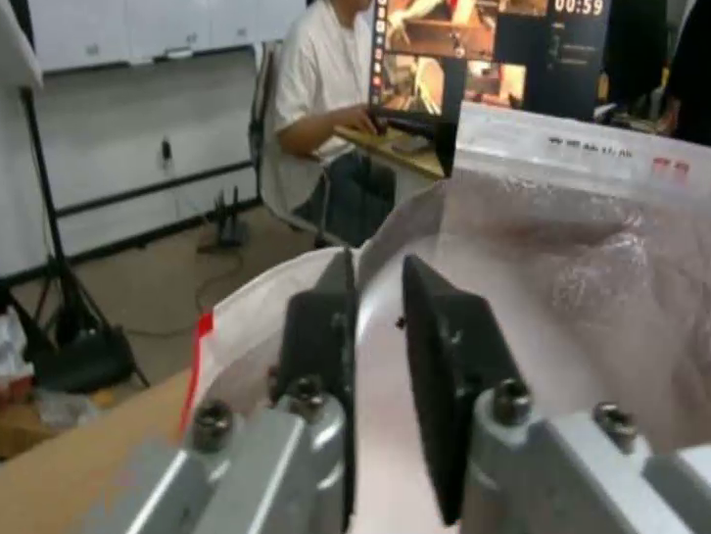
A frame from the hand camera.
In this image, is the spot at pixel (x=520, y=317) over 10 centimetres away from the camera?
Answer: yes
